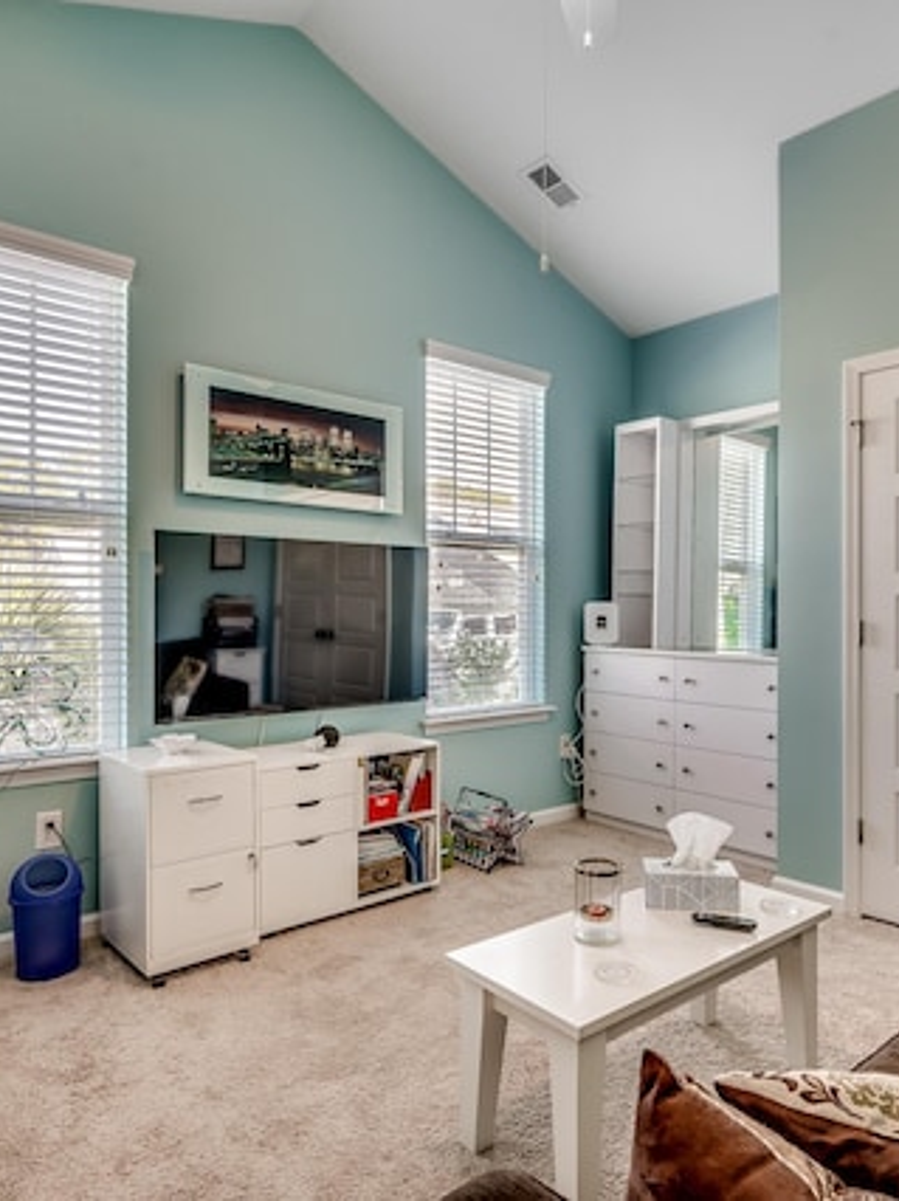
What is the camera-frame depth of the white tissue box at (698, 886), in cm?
198.4
